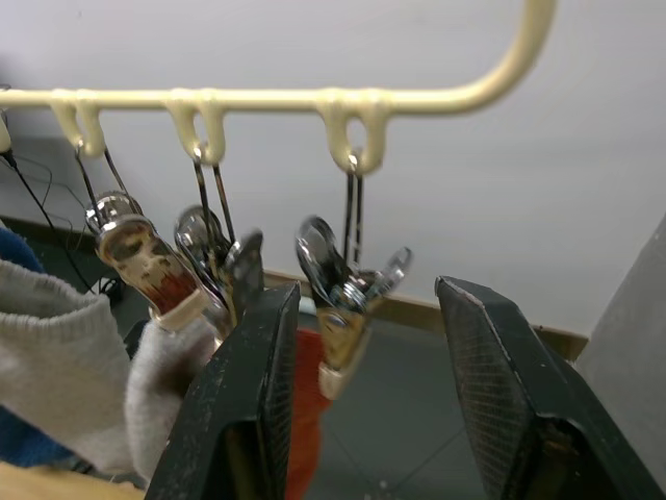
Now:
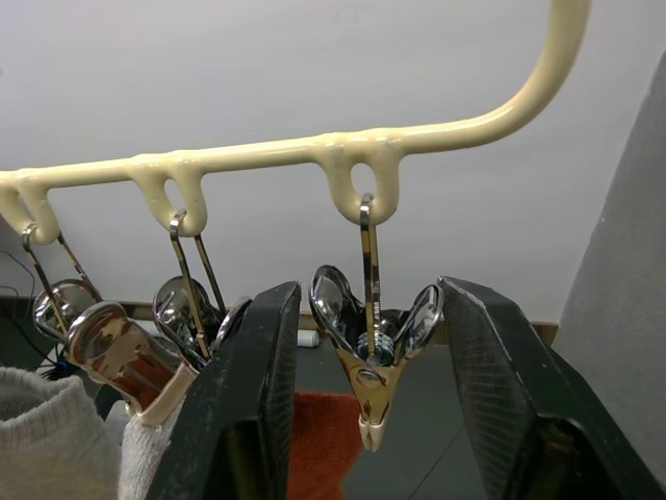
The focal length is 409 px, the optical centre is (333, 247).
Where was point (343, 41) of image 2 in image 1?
[410, 15]
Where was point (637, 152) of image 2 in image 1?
out of view
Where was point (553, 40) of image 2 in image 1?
moved
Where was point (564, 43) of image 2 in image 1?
moved
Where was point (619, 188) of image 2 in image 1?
out of view
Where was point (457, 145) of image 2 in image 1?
moved
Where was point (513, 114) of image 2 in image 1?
moved
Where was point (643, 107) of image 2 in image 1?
out of view
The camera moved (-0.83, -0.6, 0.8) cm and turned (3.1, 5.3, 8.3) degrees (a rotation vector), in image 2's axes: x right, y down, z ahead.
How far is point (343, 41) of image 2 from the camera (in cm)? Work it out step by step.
Same point in image 1: (410, 15)
Lens distortion: small
With the camera's turn undone = (410, 15) rotated by (-3.1, -5.3, -8.3) degrees = (339, 40)
Parallax in x = 339 - 343 = -4 px, too small to triangulate
Estimated depth ≈ 71.5 cm
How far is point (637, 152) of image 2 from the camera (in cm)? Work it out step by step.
Same point in image 1: out of view, so can't triangulate
Estimated depth ≈ 68.0 cm
